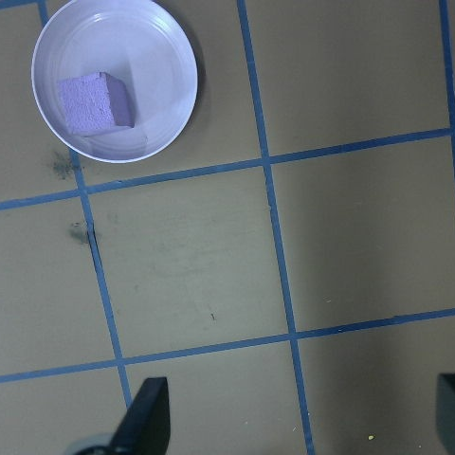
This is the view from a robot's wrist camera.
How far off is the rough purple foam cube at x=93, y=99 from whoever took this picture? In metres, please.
The estimated depth of the rough purple foam cube at x=93, y=99 from the camera is 0.487 metres.
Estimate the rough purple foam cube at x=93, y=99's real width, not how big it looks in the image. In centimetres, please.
The rough purple foam cube at x=93, y=99 measures 7.7 centimetres across.
